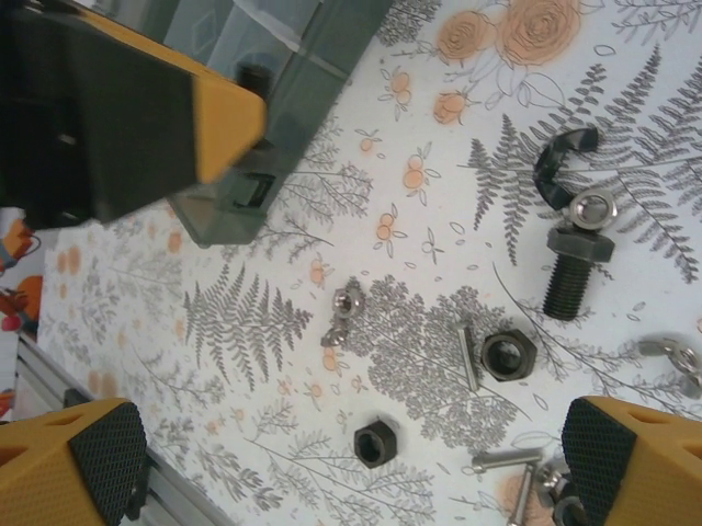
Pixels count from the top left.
Prompt: If you numbered the threaded shaft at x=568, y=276 and the black hex nut at x=374, y=441 from left to right, which would get number 1: the threaded shaft or the black hex nut at x=374, y=441?
Response: the black hex nut

Prompt: Seen from the camera, in which direction would pushing the black hex nut at x=374, y=441 sideways never bring it nearer to the threaded shaft: right or left?
Response: left

Prompt: If this photo were turned upside down, which would then appear higher in it: the threaded shaft or the black hex nut at x=374, y=441?
Response: the black hex nut

